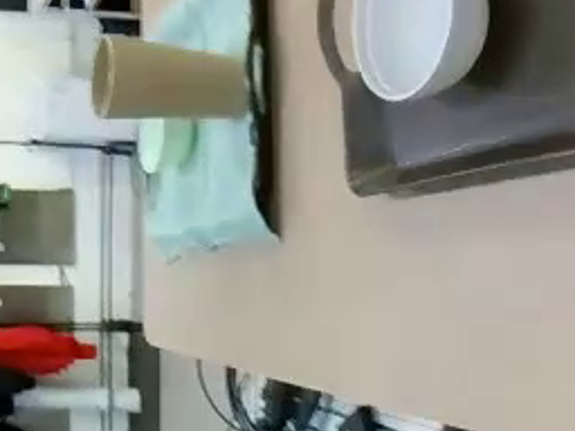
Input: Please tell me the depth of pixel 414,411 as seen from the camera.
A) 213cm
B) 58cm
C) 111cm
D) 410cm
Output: B
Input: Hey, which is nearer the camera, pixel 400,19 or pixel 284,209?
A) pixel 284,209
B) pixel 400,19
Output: B
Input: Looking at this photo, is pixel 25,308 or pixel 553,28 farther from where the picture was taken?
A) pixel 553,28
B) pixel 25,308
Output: B
